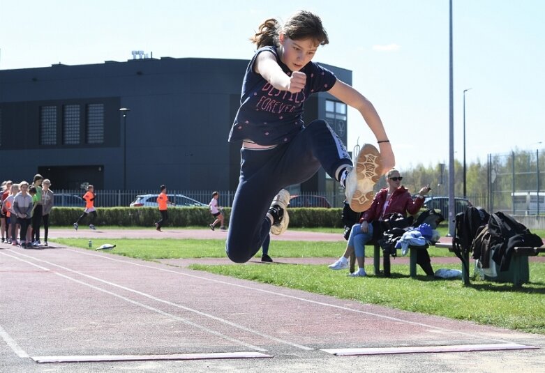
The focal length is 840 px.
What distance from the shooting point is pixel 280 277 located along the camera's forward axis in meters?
14.2

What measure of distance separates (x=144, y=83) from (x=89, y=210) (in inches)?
945

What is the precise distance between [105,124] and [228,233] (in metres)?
55.2

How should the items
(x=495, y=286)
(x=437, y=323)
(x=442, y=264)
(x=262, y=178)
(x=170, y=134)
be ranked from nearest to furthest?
(x=262, y=178), (x=437, y=323), (x=495, y=286), (x=442, y=264), (x=170, y=134)

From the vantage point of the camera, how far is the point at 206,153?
58.2m

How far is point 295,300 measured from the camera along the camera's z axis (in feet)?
37.0

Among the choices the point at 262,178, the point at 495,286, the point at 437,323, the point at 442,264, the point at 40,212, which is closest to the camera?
the point at 262,178

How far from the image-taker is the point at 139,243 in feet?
86.2

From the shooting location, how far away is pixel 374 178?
223 inches

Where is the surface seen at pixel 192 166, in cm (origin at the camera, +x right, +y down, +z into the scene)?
(-553, -139, 5791)

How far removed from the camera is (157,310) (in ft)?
32.9

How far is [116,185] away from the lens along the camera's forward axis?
2350 inches

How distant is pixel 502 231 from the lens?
12.6m

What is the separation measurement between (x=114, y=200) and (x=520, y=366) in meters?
45.4

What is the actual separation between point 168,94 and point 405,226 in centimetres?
4636

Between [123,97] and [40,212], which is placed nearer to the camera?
[40,212]

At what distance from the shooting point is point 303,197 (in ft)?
153

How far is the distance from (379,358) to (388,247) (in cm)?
706

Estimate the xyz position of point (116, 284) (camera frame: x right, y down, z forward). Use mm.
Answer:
(-2469, 1543, 13281)

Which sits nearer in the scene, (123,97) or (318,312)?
(318,312)

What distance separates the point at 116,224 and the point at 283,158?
37249 millimetres

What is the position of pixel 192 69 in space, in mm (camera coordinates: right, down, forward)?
(-5621, -8212, 58906)
